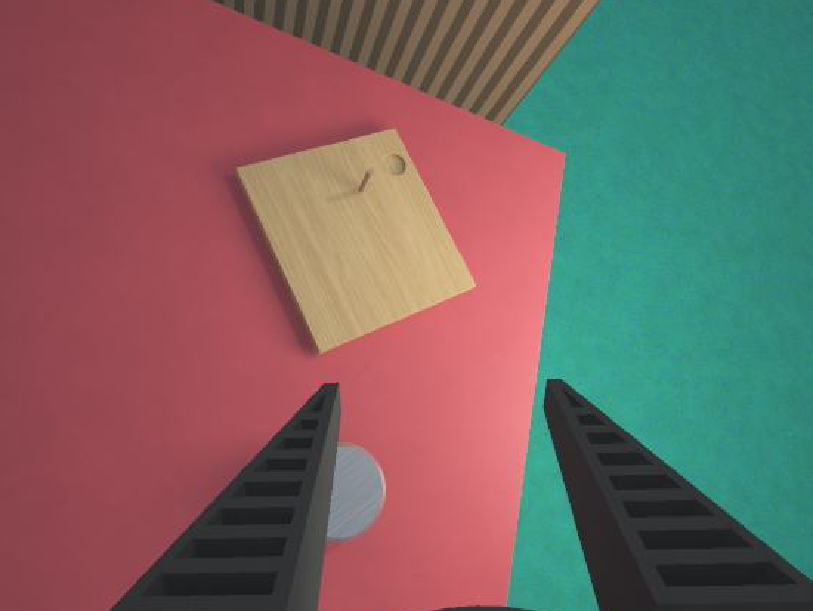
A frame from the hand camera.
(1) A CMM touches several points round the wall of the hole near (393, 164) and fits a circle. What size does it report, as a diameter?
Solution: 1.2in.
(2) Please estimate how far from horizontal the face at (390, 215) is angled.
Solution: 0 degrees.
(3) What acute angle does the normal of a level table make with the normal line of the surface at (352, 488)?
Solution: 0 degrees.
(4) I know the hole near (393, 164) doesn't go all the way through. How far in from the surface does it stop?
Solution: 0.2in.
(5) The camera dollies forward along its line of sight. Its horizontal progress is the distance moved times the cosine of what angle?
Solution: 65 degrees.
